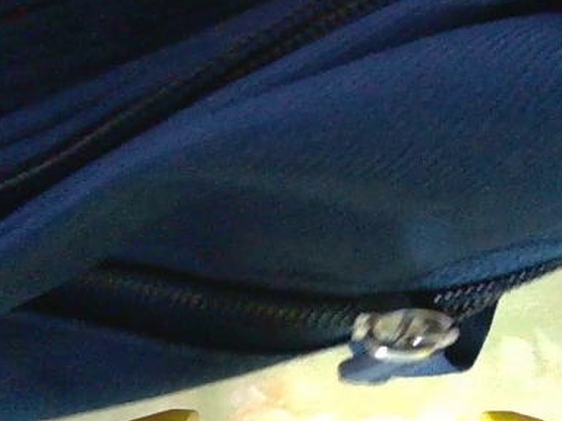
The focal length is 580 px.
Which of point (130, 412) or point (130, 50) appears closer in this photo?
point (130, 50)

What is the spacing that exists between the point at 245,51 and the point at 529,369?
0.18 m

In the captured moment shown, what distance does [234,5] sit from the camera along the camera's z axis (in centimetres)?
7.5

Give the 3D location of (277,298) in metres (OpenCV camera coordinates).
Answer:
(0.000, 0.012, 0.081)

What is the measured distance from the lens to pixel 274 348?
86 millimetres

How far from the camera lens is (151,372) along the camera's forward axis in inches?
3.47

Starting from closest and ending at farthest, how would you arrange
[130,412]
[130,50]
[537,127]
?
[537,127]
[130,50]
[130,412]

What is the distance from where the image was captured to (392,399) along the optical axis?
0.20m

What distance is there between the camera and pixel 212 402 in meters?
0.19

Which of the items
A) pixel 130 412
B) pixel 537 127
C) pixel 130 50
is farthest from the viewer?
pixel 130 412

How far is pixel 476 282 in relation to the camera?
7.8 centimetres

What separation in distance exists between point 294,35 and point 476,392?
0.17 meters

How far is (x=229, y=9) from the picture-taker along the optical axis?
0.07 meters

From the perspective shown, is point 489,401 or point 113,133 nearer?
point 113,133

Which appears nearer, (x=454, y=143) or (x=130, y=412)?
(x=454, y=143)

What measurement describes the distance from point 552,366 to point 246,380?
11.4 cm

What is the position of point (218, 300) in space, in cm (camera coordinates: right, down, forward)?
(-0.9, 1.3, 8.1)

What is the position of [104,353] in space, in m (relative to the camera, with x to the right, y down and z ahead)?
(-0.026, 0.021, 0.086)

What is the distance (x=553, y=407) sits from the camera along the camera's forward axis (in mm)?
204

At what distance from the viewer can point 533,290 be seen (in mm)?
210

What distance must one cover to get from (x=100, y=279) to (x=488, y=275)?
2.07 inches

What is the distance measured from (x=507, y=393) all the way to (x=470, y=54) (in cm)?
17.9
